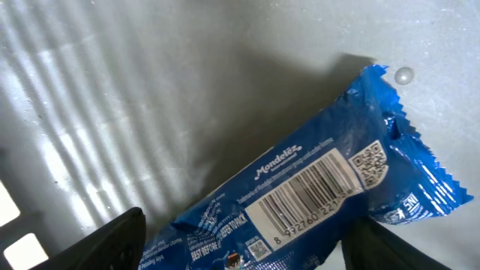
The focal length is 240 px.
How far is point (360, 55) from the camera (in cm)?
9.5
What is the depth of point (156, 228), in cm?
13.1
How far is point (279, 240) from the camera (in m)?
0.084
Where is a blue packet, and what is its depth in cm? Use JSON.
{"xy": [354, 168], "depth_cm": 7.8}
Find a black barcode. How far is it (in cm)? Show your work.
Location: (305, 199)
Opposite edges: (260, 230), (351, 169)
Size in pixels = √((351 - 260)² + (230 - 169)²) = 110 px
Actual size ≈ 3.7 cm
Distance from the camera = focal length × actual size / size in pixels = 240 × 3.7 / 110 = 8.1 cm
